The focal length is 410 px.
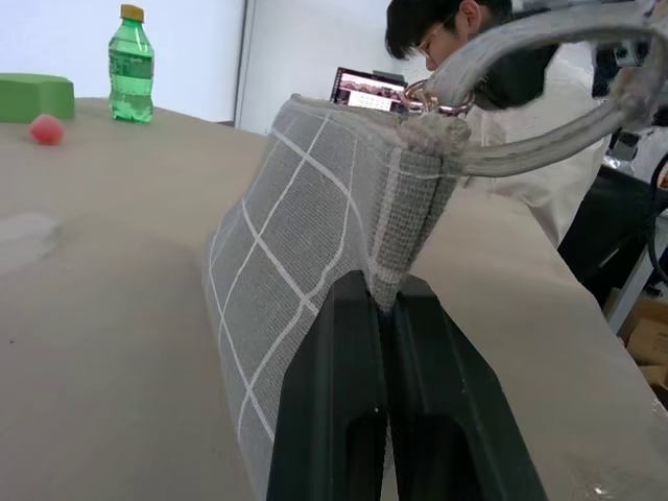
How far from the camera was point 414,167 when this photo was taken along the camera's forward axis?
6.8 centimetres

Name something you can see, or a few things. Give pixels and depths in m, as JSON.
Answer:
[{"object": "grey plaid pouch", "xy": [303, 251], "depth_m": 0.139}]

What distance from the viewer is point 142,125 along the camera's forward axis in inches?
25.46

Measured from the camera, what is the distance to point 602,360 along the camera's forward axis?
25.0 cm

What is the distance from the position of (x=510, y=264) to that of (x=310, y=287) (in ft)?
0.983

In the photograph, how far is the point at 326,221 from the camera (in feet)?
0.433

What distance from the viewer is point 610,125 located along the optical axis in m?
0.095

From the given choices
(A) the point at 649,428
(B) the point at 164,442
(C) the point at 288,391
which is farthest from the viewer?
(A) the point at 649,428

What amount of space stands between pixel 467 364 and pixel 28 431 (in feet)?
0.488

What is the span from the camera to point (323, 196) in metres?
0.140

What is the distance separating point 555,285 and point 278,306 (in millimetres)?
295

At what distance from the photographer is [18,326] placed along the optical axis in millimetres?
180

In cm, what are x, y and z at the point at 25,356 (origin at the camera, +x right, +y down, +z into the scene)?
(-12.7, 4.3, 16.5)

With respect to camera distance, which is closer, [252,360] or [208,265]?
[252,360]

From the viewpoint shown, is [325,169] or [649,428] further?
[649,428]

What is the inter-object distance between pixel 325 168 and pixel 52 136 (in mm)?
455

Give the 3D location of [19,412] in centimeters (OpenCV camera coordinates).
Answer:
(-11.1, 5.7, 14.1)

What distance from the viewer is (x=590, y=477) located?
16.4 centimetres
